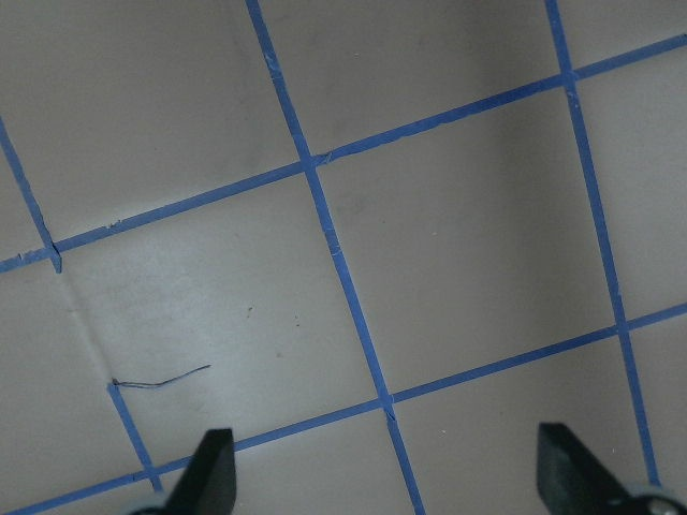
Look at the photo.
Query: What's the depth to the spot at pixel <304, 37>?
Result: It's roughly 0.421 metres from the lens.
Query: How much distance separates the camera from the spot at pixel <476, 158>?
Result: Roughly 0.445 metres.
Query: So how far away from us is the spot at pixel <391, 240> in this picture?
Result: It's about 0.458 metres away.
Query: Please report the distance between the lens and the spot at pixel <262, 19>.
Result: Looks like 0.418 metres.
